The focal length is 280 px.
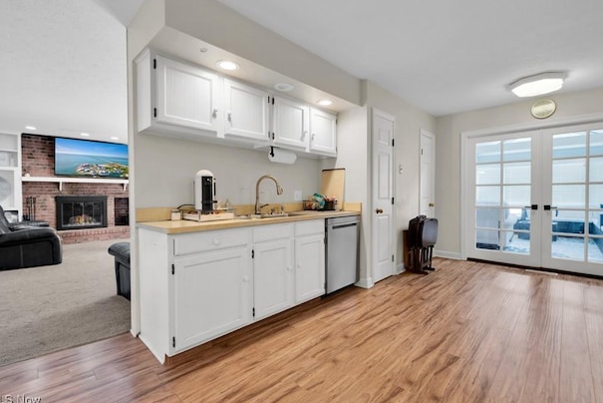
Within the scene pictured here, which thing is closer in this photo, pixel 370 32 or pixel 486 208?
pixel 370 32

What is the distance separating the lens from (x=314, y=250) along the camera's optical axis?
286 cm

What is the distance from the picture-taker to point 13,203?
20.8 ft

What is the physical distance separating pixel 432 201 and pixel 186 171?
4250 millimetres

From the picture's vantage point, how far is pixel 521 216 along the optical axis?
4311mm

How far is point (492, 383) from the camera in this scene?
1.70 metres

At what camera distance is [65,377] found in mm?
1781

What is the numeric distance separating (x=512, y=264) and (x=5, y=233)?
7.83 metres

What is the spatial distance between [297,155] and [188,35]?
178cm

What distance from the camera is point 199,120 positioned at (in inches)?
88.5

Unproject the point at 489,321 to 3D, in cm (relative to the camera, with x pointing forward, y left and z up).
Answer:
(251, -170, -108)

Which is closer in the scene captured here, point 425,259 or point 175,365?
point 175,365

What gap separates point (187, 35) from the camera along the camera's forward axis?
1878 millimetres

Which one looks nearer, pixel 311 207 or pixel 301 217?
pixel 301 217

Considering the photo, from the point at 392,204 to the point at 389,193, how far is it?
0.66 ft

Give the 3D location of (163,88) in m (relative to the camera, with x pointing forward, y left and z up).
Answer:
(2.06, 1.01, 0.84)

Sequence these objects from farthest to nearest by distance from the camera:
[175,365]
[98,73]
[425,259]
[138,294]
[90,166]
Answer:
[90,166] → [425,259] → [98,73] → [138,294] → [175,365]

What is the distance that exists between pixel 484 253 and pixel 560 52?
3042mm

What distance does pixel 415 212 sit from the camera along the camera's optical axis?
14.7ft

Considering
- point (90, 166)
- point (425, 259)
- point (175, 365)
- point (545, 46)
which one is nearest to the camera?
point (175, 365)

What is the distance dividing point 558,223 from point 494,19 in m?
3.33

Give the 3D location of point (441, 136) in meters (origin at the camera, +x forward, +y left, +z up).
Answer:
(5.03, -2.53, 1.19)

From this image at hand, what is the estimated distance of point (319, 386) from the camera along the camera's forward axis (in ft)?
5.51
